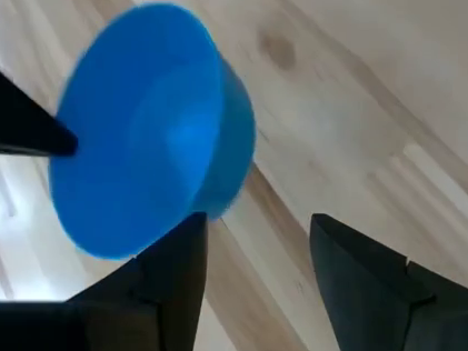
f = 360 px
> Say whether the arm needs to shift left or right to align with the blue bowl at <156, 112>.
Left
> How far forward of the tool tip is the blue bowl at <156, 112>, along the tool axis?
10.5 cm
